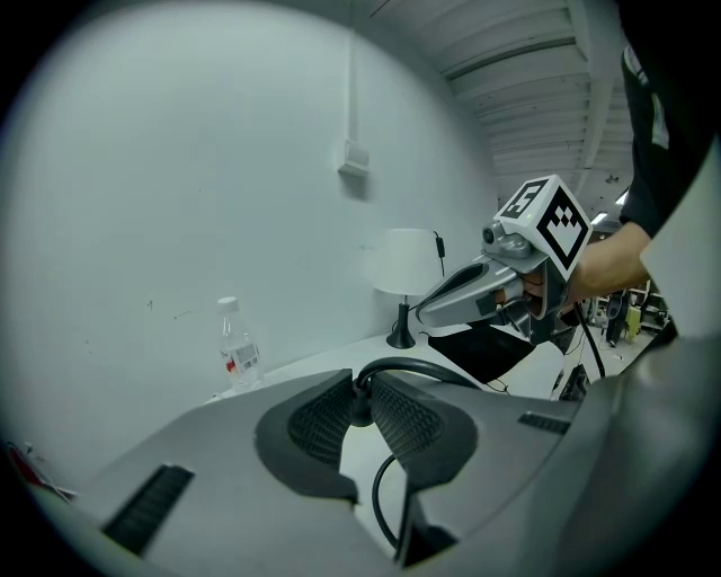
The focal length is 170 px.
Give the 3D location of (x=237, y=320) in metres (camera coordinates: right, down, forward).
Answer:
(-0.198, 0.051, 0.236)

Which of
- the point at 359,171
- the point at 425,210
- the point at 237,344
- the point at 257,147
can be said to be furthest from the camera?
the point at 425,210

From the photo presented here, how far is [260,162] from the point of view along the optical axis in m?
0.309

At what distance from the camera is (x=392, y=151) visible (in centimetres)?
52.0

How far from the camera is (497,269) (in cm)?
13.3

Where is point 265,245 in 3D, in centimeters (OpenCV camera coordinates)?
(-22.0, -10.1, 35.7)

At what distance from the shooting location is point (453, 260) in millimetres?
860

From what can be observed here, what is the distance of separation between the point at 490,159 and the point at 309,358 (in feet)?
7.542

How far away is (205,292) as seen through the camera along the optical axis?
0.292 meters

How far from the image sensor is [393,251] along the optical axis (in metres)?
0.432

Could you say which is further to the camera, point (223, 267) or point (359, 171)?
point (359, 171)

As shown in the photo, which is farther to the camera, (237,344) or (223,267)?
(223,267)

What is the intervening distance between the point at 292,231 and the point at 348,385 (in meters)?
0.386

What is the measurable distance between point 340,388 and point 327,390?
0.045 ft

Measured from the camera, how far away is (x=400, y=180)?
0.562m

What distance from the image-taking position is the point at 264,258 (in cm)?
36.0

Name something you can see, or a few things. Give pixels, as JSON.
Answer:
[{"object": "black cord", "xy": [408, 362]}]

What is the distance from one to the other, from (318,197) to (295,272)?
20.5 cm
